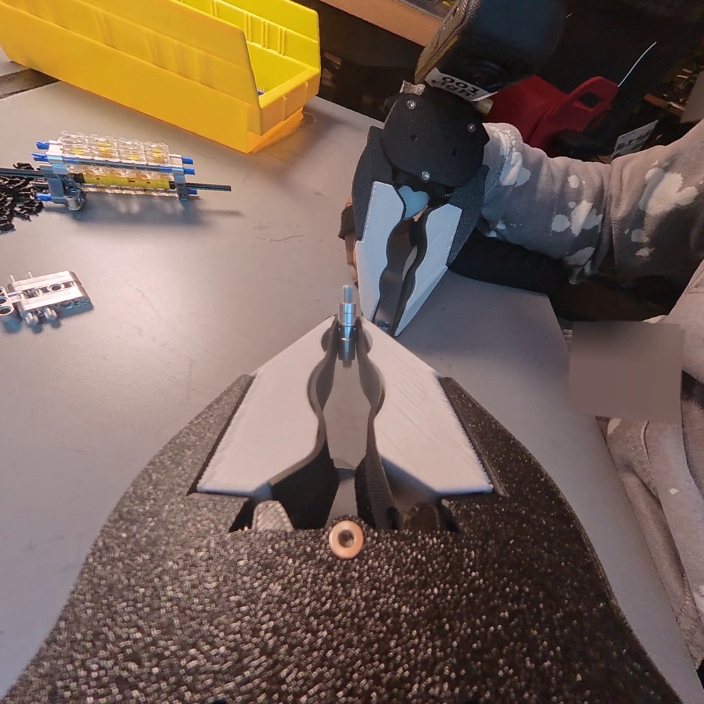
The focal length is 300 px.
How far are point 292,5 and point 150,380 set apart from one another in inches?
19.51

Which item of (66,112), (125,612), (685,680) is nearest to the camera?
(125,612)

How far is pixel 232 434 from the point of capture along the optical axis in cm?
7.6

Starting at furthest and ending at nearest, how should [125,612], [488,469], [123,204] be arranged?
1. [123,204]
2. [488,469]
3. [125,612]

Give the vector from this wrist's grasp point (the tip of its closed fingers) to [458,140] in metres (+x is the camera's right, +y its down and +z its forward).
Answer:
(0.072, -0.129, 0.048)

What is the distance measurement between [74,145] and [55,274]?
9.7cm

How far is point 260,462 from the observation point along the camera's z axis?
7.0 centimetres

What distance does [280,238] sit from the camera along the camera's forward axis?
10.67 inches

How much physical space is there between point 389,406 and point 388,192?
175 millimetres

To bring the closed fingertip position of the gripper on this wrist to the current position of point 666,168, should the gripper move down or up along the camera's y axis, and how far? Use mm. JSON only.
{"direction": "up", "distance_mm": 151}

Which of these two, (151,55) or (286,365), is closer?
(286,365)

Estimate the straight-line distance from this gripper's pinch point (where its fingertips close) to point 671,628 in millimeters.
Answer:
247

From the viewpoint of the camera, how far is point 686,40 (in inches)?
31.41

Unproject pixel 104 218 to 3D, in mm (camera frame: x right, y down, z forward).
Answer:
(-190, -103, 227)

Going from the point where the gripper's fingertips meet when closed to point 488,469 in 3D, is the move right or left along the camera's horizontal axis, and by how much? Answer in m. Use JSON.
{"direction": "right", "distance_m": 0.032}

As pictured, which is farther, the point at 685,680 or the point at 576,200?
the point at 576,200

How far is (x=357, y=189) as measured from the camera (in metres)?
0.203

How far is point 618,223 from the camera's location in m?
0.295

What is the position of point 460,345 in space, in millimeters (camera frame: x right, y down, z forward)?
(93, -5, 252)

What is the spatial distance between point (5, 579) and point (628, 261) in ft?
1.657

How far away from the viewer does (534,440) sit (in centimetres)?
21.6

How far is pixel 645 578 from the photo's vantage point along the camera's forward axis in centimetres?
17.8

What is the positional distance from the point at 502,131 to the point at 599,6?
3.919ft

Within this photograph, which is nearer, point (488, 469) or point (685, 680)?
point (488, 469)

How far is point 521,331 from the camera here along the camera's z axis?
0.942 feet

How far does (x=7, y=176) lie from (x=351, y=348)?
29.7 centimetres

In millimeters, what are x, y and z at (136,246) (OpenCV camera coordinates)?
(-160, -79, 220)
